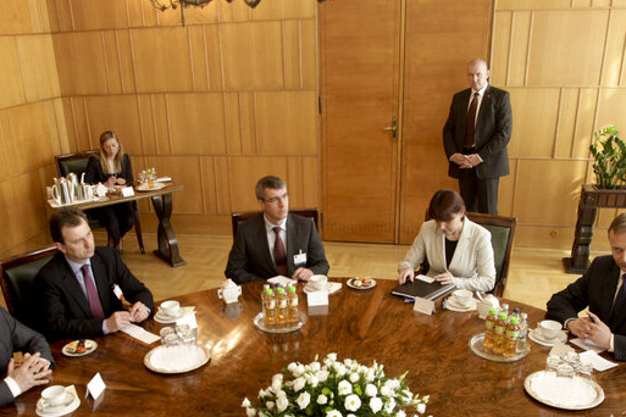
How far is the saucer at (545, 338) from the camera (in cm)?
278.7
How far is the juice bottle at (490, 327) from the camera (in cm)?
268.9
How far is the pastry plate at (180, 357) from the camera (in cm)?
265.0
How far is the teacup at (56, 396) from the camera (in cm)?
232.2
